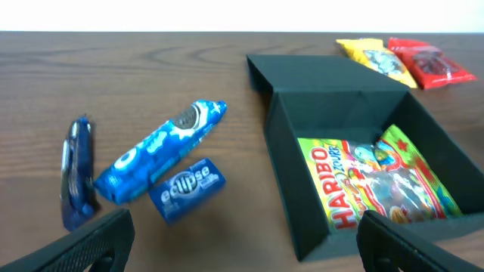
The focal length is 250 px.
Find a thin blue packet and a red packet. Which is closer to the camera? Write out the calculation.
Thin blue packet: at (134, 172), depth ≈ 25.6 cm
Red packet: at (435, 72), depth ≈ 49.4 cm
Comparison: 25.6 < 49.4
Answer: thin blue packet
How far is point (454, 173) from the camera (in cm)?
28.4
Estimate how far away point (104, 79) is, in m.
0.404
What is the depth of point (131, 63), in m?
0.440
